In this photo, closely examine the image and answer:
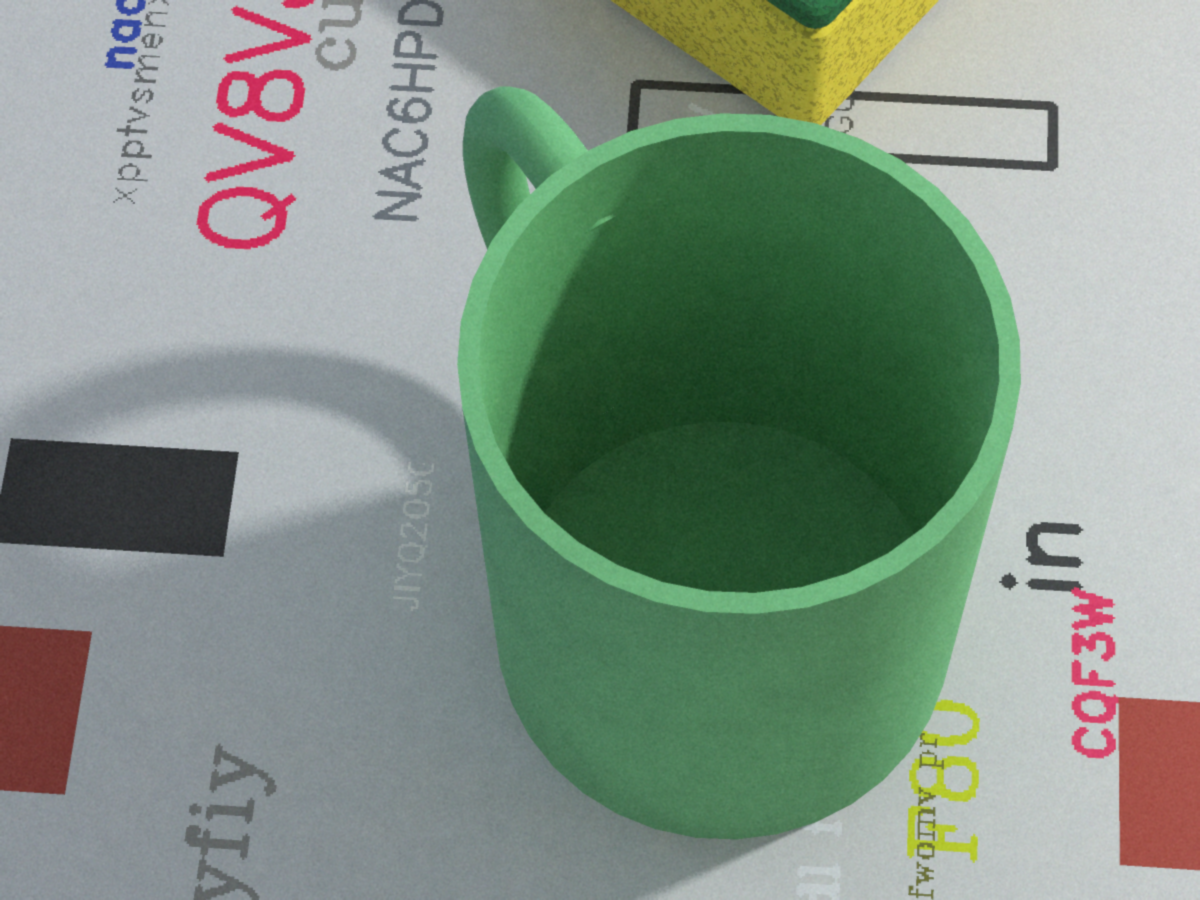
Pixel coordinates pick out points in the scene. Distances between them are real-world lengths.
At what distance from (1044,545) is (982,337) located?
93 millimetres

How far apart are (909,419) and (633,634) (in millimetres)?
87

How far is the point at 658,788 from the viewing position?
0.435 m

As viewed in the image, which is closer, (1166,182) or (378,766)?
(378,766)

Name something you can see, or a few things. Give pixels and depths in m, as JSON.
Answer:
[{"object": "mug", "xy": [726, 447], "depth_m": 0.481}]

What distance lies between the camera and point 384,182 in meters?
0.511

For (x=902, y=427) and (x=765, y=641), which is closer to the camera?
(x=765, y=641)

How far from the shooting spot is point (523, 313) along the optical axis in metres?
0.409

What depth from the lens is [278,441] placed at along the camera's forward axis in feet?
1.600

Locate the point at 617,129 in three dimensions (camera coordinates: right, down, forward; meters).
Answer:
(0.003, -0.061, 0.515)

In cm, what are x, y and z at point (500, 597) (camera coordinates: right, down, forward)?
(-1.5, 2.3, 41.8)

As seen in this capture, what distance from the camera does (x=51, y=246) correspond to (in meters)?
0.506

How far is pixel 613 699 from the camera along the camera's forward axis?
406 mm

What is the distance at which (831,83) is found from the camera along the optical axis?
502 millimetres

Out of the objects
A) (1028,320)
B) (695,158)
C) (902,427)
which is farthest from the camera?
(1028,320)

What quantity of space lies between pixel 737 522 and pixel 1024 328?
6.7 cm

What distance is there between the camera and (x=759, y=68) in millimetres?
504
